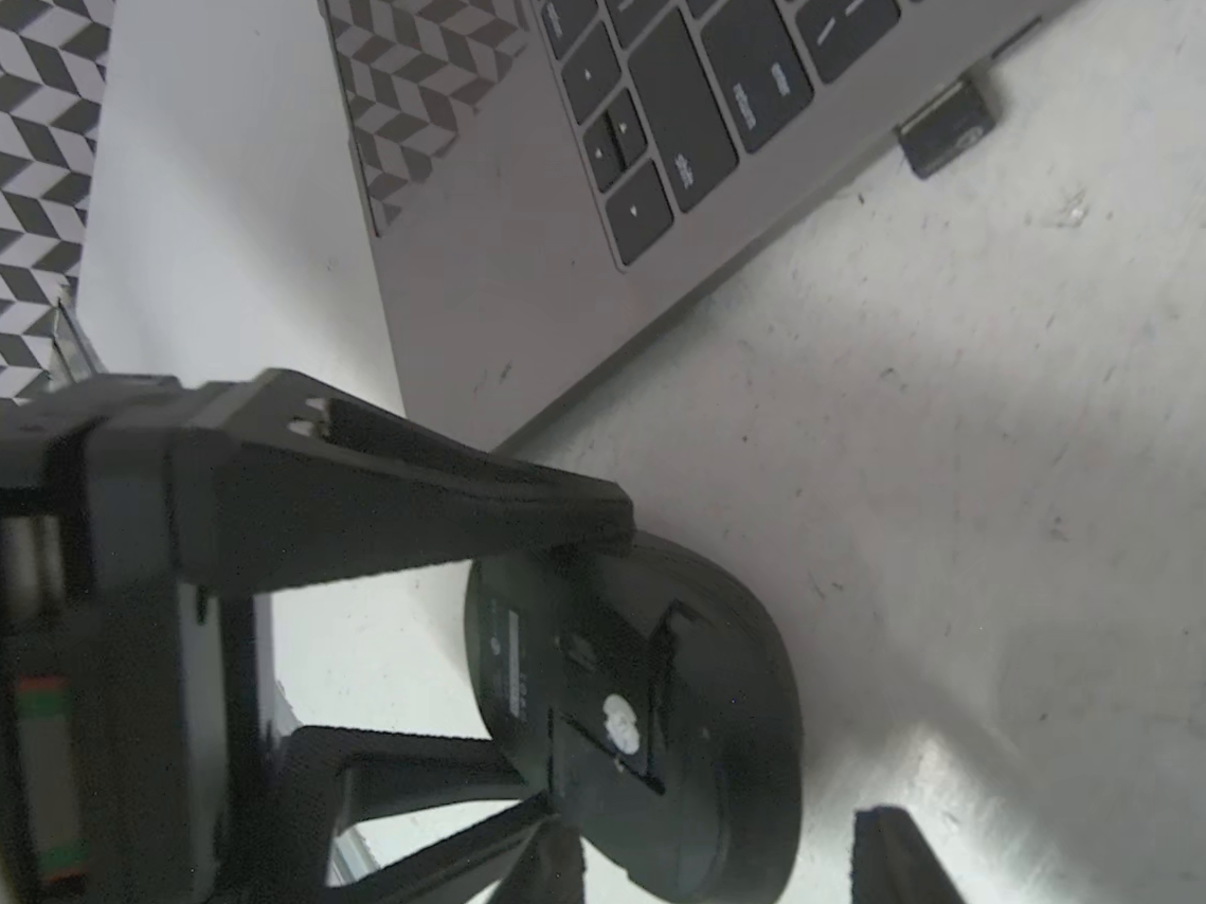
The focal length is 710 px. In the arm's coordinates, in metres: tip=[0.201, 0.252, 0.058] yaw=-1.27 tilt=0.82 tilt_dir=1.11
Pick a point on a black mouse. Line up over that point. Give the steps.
Black mouse: at (697, 704)
Going straight down, the gripper lands at: (776, 748)
Offset right in the picture: about -0.011 m
Offset up in the picture: about 0.006 m
Picture right, in the arm's axes = (cos(yaw), sin(yaw)) = (cos(-1.27), sin(-1.27)) = (0.296, -0.955)
Picture up, in the arm's axes = (-sin(yaw), cos(yaw)) = (0.955, 0.296)
Move = offset right * picture right + offset up * picture up = -0.011 * (0.296, -0.955) + 0.006 * (0.955, 0.296) = (0.002, 0.012) m
New position = tip + move = (0.201, 0.252) + (0.002, 0.012) = (0.203, 0.264) m
Distance to move = sqrt(0.002^2 + 0.012^2) = 0.012 m
Lined up already (within 0.02 m)? 0.012 < 0.02, so yes
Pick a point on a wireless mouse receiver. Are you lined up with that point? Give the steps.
Wireless mouse receiver: at (954, 125)
Going straight down, the gripper lands at: (776, 748)
Offset right in the picture: about 0.031 m
Offset up in the picture: about 0.097 m
Picture right, in the arm's axes = (cos(yaw), sin(yaw)) = (cos(-1.27), sin(-1.27)) = (0.296, -0.955)
Picture up, in the arm's axes = (-sin(yaw), cos(yaw)) = (0.955, 0.296)
Move = offset right * picture right + offset up * picture up = 0.031 * (0.296, -0.955) + 0.097 * (0.955, 0.296) = (0.102, -0.001) m
New position = tip + move = (0.201, 0.252) + (0.102, -0.001) = (0.303, 0.251) m
Distance to move = sqrt(0.102^2 + (-0.001)^2) = 0.102 m
Lined up (within 0.02 m)? 0.102 >= 0.02, so no
